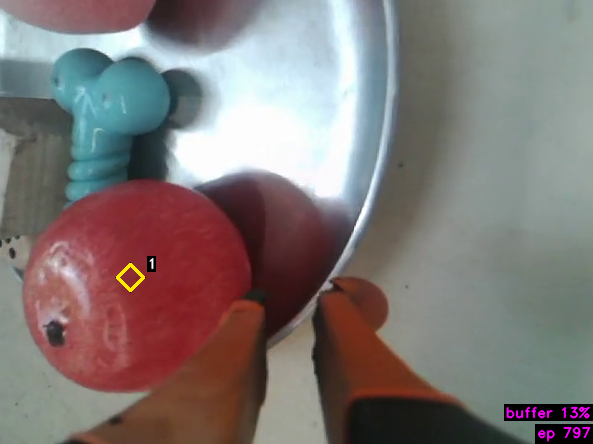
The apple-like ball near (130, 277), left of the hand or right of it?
left
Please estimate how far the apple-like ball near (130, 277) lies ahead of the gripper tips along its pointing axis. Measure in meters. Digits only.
0.027
